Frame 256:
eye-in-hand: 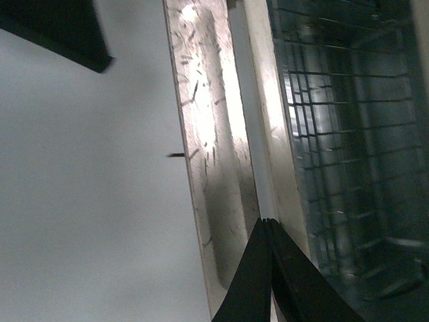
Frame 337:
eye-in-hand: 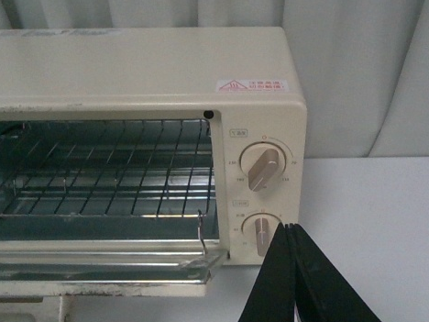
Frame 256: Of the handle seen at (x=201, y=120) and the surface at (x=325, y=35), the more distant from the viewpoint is the surface at (x=325, y=35).
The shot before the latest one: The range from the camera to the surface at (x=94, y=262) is 238 millimeters.
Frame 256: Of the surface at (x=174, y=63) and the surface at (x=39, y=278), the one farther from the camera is the surface at (x=39, y=278).
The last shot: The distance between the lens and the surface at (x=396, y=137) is 498 millimeters.
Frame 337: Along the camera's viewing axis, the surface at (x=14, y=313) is 215 millimeters out.
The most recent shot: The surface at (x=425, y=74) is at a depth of 426 millimeters.
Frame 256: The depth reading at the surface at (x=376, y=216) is 273 millimeters.
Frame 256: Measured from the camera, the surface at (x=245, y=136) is 114 millimeters away.
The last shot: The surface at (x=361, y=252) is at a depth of 399 millimeters.
